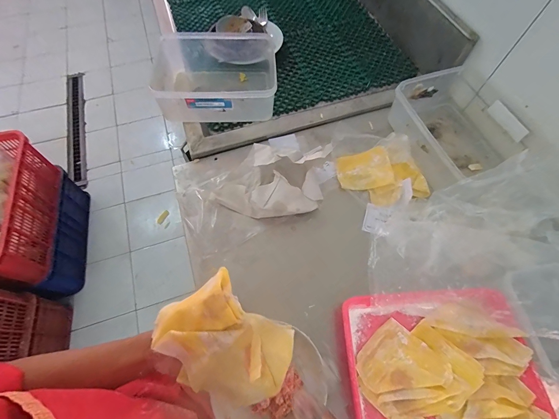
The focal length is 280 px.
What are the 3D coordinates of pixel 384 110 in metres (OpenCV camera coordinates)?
(0.265, -0.251, 0.706)

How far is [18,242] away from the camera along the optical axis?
1037 mm

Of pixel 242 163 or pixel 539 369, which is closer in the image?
pixel 539 369

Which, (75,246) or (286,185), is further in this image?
(75,246)

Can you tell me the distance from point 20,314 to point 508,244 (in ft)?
4.85

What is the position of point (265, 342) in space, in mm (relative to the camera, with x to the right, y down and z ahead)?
(-18, 166, 347)

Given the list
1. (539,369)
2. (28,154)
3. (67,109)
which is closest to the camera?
(539,369)

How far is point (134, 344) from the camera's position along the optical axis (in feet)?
1.20

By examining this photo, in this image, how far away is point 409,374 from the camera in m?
0.44

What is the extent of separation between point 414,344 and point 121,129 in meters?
1.94

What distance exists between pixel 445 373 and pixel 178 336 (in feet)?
1.34

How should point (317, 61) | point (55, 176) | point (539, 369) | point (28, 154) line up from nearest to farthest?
point (539, 369) → point (317, 61) → point (28, 154) → point (55, 176)

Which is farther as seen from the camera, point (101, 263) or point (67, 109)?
point (67, 109)

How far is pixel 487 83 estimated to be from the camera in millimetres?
641

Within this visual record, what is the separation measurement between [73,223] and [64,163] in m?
0.60

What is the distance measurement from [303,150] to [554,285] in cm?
51.6

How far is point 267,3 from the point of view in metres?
0.94

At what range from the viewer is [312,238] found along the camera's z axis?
575 millimetres

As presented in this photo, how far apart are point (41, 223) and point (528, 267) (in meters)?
1.56

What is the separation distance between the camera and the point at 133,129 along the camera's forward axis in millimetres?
1784

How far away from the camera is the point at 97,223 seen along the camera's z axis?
1.48 metres

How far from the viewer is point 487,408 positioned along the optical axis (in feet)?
1.36

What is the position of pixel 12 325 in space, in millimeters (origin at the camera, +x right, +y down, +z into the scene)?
(-924, 404, 966)
